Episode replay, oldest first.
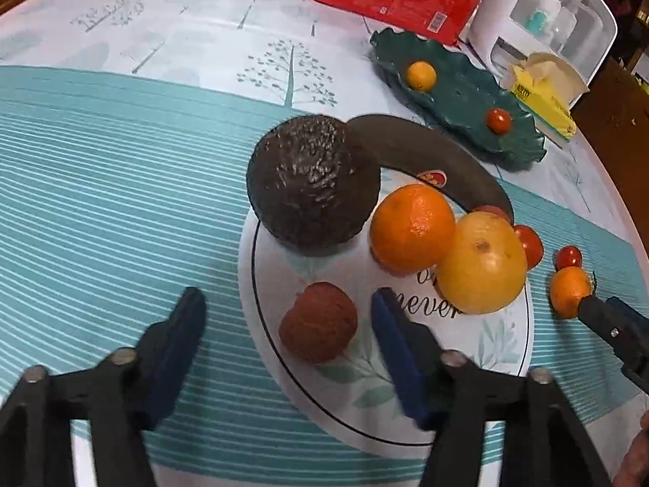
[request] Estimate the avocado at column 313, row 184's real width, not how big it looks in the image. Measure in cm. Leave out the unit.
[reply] 5.7
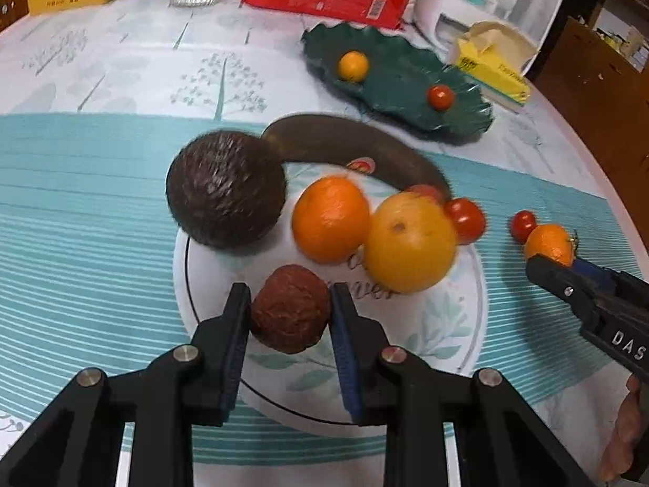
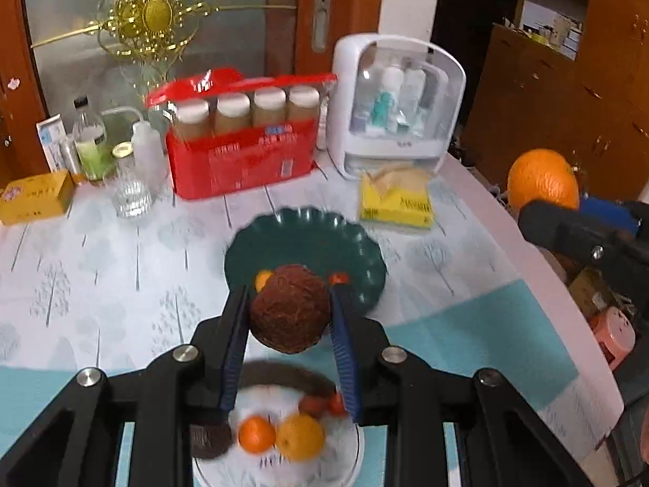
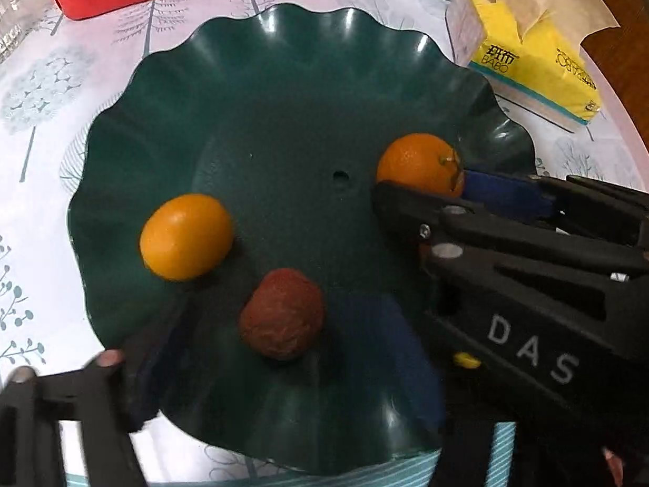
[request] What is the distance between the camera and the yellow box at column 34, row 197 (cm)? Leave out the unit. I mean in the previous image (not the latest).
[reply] 52.5
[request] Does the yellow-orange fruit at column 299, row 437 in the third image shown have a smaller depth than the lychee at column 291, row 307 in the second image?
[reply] No
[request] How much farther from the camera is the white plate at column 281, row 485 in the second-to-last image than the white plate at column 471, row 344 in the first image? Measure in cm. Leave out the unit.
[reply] 11.4
